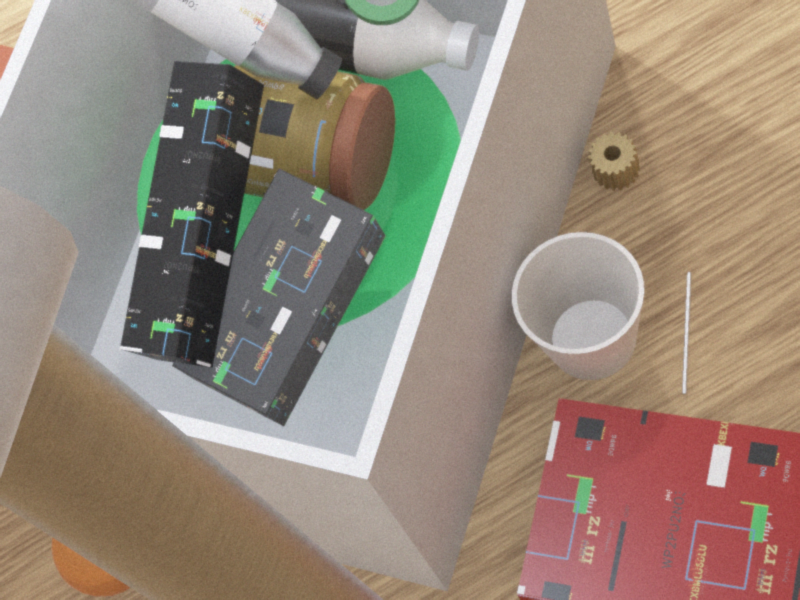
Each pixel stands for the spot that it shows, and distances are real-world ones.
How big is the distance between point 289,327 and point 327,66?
0.16 metres

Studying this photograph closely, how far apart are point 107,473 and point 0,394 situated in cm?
7.4

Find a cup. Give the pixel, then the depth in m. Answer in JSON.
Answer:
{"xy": [581, 303], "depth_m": 1.245}

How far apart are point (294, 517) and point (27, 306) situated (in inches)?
25.39

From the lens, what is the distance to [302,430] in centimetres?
125.2

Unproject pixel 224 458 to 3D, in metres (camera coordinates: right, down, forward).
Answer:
(-0.096, 0.087, 1.049)

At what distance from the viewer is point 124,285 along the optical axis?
1326mm

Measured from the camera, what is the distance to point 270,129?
46.81 inches

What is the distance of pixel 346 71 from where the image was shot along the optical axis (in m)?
1.25

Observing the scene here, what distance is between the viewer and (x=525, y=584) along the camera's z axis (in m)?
1.16

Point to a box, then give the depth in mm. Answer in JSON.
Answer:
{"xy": [287, 294], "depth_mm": 1131}

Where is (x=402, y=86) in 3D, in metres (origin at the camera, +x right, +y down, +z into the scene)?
(0.002, -0.142, 1.267)

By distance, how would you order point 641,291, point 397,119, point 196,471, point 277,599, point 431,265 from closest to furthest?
point 196,471, point 277,599, point 431,265, point 641,291, point 397,119

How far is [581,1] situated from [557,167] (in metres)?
0.11

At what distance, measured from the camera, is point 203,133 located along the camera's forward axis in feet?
3.63

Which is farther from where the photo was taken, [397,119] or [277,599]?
[397,119]

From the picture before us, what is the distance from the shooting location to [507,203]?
1.14 meters

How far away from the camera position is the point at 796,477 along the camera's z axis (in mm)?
1152

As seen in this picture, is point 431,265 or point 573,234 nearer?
point 431,265
